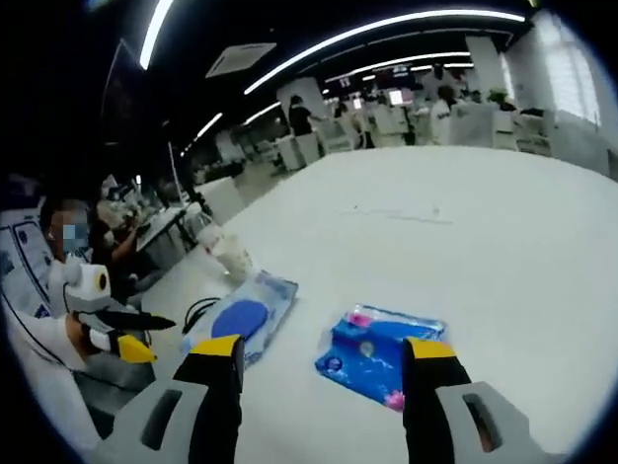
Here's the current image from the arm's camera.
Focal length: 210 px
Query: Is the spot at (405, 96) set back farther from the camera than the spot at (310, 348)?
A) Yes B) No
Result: A
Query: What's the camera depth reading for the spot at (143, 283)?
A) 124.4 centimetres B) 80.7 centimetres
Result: A
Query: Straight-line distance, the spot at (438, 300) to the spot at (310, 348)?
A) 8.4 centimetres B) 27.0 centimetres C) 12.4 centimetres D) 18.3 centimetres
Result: D
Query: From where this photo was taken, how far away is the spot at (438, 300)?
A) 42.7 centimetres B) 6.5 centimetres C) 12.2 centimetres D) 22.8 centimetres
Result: D
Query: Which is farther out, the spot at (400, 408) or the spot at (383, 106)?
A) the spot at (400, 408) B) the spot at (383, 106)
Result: B
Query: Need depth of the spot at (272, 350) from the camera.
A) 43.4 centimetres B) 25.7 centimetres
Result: B
